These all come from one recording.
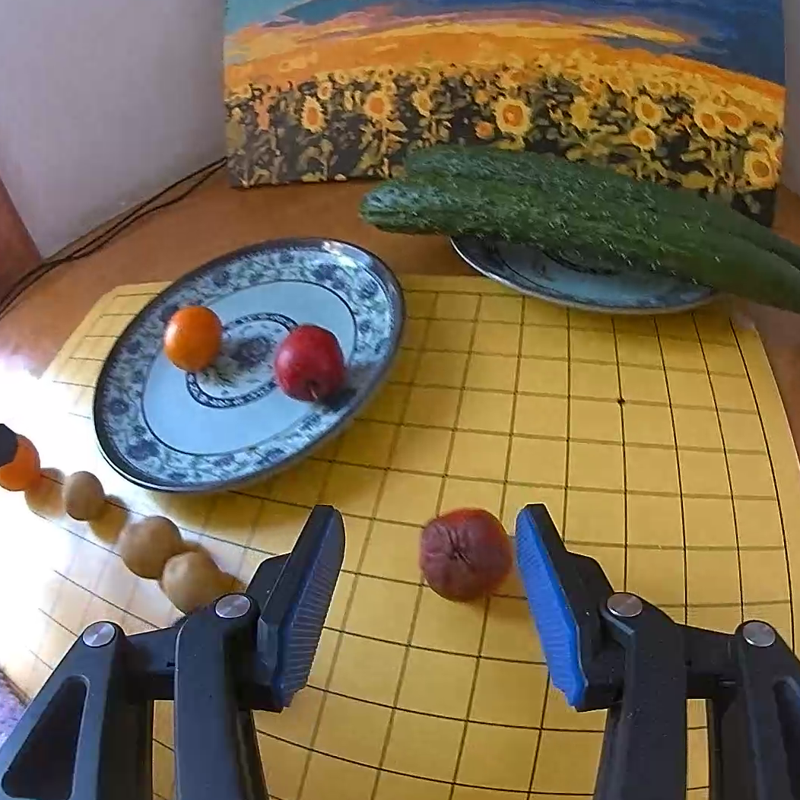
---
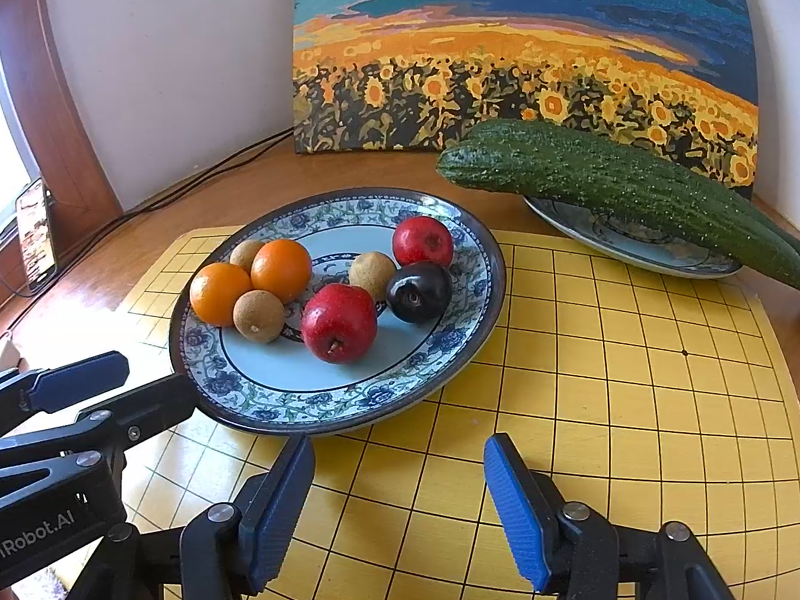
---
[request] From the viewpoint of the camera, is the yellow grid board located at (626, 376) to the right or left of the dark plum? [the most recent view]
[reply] right
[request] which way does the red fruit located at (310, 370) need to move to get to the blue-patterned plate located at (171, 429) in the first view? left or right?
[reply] left
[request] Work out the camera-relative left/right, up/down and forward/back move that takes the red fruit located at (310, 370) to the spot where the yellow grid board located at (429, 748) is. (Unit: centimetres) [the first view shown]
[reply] right 4.8, down 12.0 and back 7.0
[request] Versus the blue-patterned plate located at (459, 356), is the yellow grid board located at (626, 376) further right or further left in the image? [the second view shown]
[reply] right
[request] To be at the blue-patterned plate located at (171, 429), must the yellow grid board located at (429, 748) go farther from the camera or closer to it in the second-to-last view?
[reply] farther
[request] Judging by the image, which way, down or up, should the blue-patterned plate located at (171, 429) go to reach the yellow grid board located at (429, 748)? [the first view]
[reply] down
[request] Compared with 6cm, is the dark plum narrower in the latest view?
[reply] Yes
